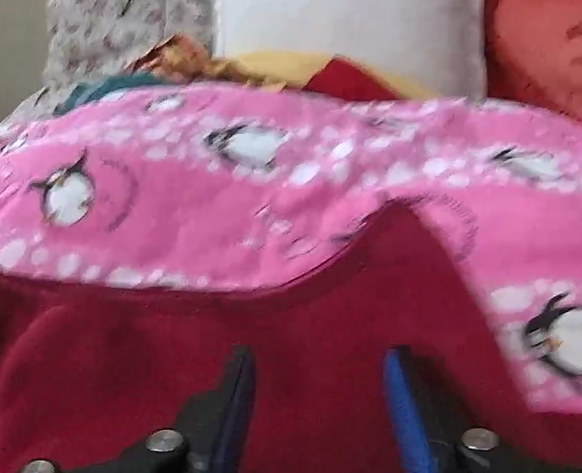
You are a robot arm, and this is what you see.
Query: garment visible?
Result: yes
